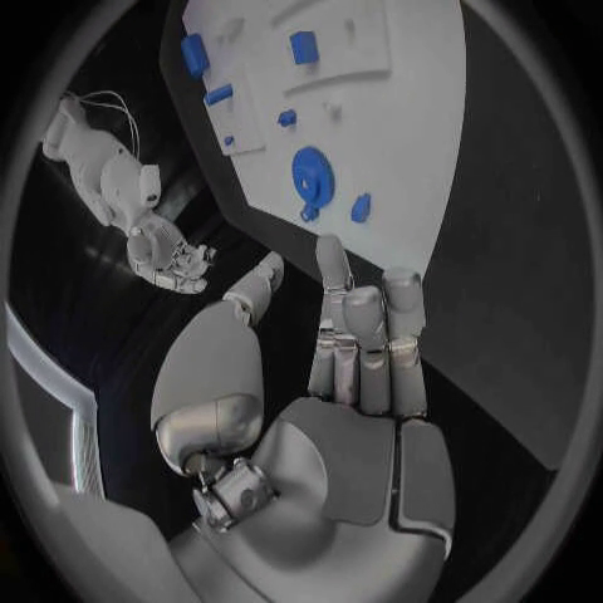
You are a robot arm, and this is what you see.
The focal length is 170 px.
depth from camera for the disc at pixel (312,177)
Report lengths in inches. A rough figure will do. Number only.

7

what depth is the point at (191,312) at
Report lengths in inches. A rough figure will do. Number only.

34

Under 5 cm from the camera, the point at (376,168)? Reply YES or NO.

NO.

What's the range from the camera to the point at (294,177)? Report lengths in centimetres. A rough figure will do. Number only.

19

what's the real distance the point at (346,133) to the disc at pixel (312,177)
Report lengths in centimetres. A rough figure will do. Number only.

5

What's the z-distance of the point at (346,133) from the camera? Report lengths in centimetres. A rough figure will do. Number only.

13

